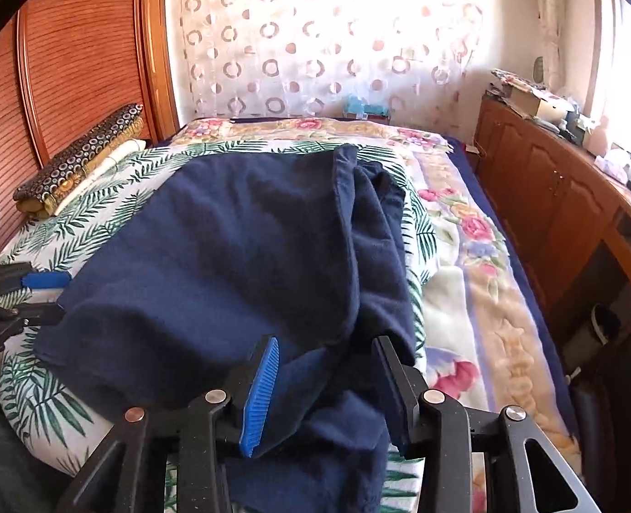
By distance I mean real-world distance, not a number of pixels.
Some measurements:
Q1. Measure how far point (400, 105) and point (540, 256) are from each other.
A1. 140.9cm

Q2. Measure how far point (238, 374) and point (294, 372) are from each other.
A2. 4.7cm

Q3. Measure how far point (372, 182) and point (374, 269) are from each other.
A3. 10.8cm

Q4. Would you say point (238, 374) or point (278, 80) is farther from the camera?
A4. point (278, 80)

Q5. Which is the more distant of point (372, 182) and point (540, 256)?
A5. point (540, 256)

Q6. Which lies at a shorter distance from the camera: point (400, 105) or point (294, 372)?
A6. point (294, 372)

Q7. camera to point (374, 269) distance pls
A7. 17.3cm

